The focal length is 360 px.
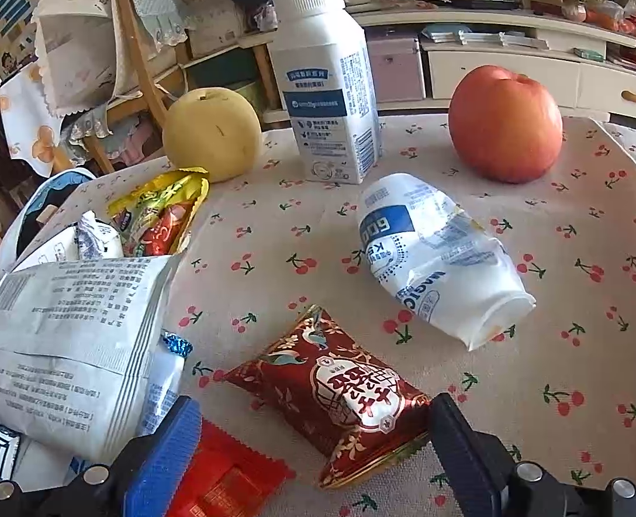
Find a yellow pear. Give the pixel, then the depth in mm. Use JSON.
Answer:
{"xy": [210, 133], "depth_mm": 247}

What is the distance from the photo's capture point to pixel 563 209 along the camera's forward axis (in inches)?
6.96

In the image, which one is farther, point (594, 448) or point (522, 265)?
point (522, 265)

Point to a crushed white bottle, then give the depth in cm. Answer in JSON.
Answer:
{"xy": [438, 264], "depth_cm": 14.5}

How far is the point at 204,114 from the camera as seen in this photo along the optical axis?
24.6cm

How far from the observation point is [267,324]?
0.17 meters

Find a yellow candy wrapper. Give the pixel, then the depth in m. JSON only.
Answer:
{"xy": [158, 206], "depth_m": 0.198}

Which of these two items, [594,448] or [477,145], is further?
[477,145]

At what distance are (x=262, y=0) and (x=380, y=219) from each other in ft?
4.35

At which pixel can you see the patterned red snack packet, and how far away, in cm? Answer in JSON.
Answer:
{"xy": [345, 388], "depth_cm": 11.0}

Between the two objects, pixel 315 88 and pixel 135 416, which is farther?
pixel 315 88

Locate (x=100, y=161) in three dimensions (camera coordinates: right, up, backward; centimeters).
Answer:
(-93.8, 45.4, -133.3)

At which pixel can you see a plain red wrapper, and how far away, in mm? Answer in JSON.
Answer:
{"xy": [204, 511], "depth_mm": 96}

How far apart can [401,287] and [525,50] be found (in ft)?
4.09

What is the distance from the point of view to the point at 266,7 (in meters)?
1.03

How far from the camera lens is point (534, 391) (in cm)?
11.3

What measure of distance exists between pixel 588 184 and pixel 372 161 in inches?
5.96

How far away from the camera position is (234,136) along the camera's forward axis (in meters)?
0.25

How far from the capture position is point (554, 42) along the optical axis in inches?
34.38

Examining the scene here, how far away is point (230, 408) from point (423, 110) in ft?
4.21

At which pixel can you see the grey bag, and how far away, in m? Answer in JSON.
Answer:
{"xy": [70, 340], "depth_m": 0.118}

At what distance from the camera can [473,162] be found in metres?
0.21

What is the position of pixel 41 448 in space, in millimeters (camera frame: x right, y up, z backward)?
(-113, -71, -97)
